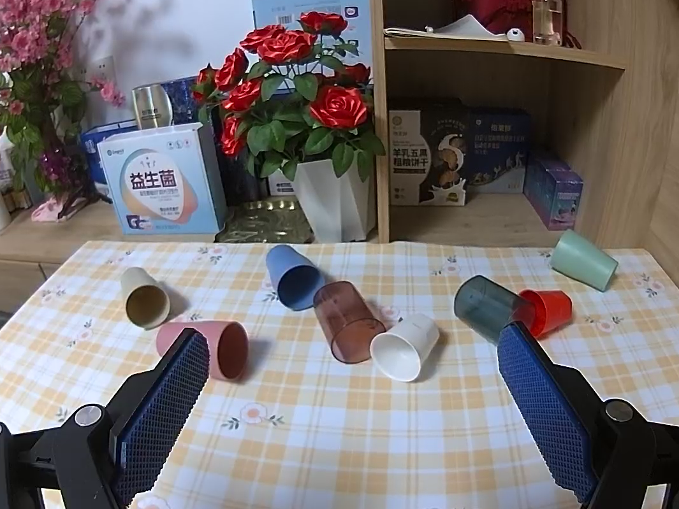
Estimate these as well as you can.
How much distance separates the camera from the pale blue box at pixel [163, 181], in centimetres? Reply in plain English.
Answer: In this image, the depth of the pale blue box at pixel [163, 181] is roughly 78.4cm.
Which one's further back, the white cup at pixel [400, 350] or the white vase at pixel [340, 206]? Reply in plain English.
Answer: Looking at the white cup at pixel [400, 350] and the white vase at pixel [340, 206], the one further back is the white vase.
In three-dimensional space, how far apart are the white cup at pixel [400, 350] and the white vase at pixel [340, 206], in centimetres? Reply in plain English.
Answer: The 3D distance between the white cup at pixel [400, 350] and the white vase at pixel [340, 206] comes to 32.2cm.
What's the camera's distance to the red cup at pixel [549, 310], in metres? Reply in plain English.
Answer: The red cup at pixel [549, 310] lies at roughly 0.442m from the camera.
